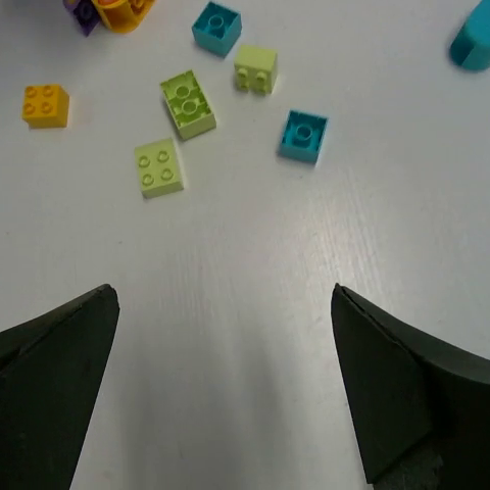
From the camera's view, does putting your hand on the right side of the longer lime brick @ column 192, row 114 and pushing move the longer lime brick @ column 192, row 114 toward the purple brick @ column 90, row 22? yes
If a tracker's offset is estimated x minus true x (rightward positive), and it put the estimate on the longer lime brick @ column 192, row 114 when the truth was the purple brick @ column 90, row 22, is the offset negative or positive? positive
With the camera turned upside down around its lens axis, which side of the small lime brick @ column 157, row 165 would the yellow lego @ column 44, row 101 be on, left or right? right
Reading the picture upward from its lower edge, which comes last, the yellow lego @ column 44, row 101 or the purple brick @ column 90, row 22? the purple brick
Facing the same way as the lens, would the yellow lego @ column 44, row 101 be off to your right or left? left
